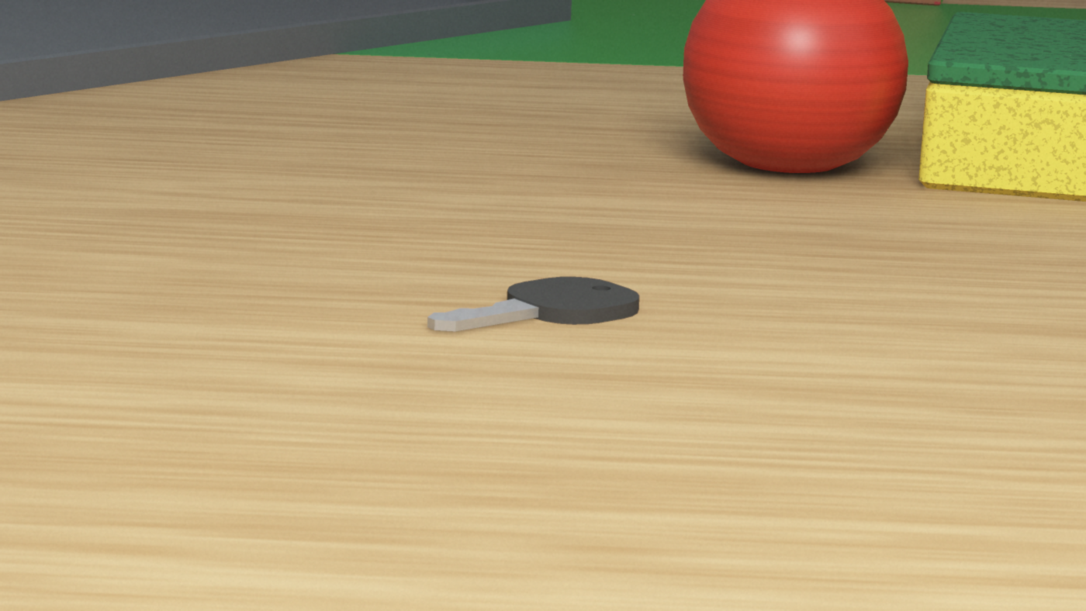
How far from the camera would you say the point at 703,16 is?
1.953 ft

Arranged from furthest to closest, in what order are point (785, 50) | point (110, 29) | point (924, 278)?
point (110, 29) → point (785, 50) → point (924, 278)

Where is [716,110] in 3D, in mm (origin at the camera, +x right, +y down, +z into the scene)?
(46, -51, 590)

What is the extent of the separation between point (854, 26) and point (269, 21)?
31.2 cm

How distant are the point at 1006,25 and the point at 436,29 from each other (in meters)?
0.239

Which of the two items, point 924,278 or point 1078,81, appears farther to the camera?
point 1078,81

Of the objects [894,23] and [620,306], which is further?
[894,23]

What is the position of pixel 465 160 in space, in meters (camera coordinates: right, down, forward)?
(-0.021, -0.039, 0.609)

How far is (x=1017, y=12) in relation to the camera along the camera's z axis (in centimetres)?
96.5

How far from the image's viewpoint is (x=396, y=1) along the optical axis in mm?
899

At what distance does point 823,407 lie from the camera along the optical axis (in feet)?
1.321

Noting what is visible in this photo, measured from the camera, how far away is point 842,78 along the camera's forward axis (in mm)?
577

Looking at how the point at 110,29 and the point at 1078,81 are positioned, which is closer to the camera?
the point at 1078,81

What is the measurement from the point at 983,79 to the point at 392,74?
0.759 ft

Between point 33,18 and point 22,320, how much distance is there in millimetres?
401

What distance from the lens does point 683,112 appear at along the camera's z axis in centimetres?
69.3

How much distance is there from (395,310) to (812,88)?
16.6cm

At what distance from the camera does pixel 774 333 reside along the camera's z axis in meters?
0.449

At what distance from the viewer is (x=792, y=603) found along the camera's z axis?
1.028 feet

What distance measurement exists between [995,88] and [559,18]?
0.321 metres

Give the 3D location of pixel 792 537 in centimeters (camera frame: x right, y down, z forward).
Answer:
(3.8, 3.5, 33.8)

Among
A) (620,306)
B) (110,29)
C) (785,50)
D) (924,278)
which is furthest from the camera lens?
(110,29)

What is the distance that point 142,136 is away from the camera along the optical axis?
2.048ft
